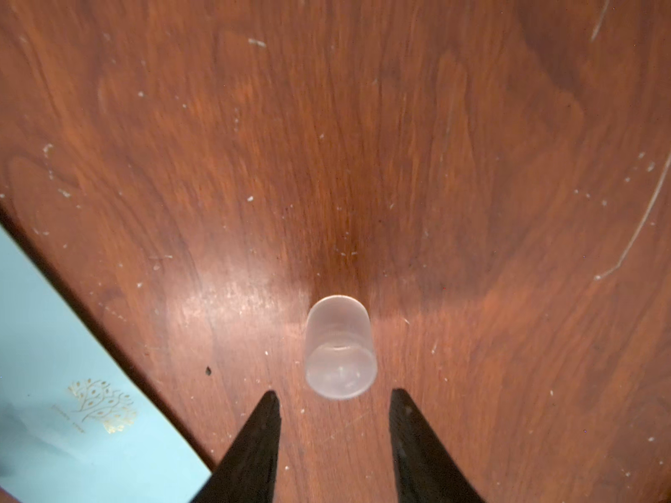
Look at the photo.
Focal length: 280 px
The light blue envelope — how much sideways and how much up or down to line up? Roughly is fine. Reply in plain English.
Approximately 0.13 meters to the left and 0.05 meters down.
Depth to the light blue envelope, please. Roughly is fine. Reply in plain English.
It's roughly 0.14 meters from the lens.
